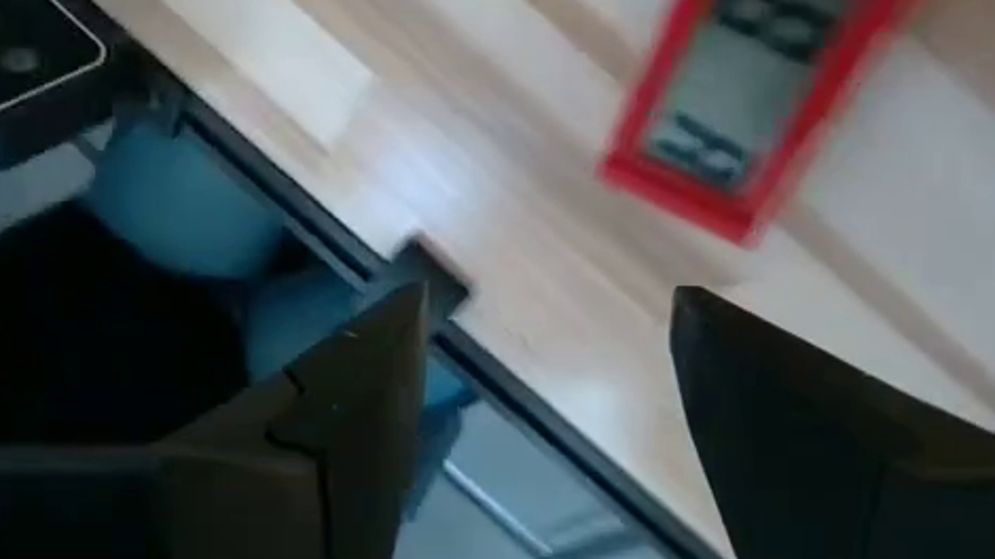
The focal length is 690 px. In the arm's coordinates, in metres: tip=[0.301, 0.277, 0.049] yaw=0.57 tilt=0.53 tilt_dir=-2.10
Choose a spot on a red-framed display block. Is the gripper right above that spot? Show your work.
Red-framed display block: pixel (761, 56)
Where the gripper would land: (634, 181)
Offset right in the picture ≈ 0.018 m
Offset up in the picture ≈ 0.030 m
Picture right, in the arm's axes = (cos(yaw), sin(yaw)) = (cos(0.57), sin(0.57)) = (0.842, 0.540)
Picture up, in the arm's axes = (-sin(yaw), cos(yaw)) = (-0.540, 0.842)
Move = offset right × picture right + offset up × picture up = 0.018 × (0.842, 0.540) + 0.030 × (-0.540, 0.842) = (-0.001, 0.035) m
Target = tip + move = (0.301, 0.277) + (-0.001, 0.035) = (0.300, 0.312) m
Length of the move = √((-0.001)² + 0.035²) = 0.035 m
Lined up (within 0.02 m)? 0.035 ≥ 0.02, so no
